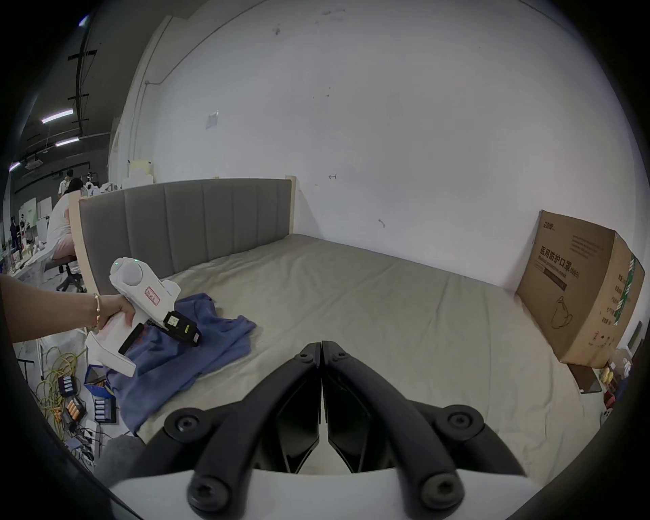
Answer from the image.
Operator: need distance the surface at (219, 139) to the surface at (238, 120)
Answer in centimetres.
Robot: 31.0 cm
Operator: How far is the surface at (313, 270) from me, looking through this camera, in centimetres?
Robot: 77.6 cm
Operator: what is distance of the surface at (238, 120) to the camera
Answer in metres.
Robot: 1.263 m
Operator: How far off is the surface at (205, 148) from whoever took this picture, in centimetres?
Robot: 154.3 cm
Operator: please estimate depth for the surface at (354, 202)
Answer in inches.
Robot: 42.7 in
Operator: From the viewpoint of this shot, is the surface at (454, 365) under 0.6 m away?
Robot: yes
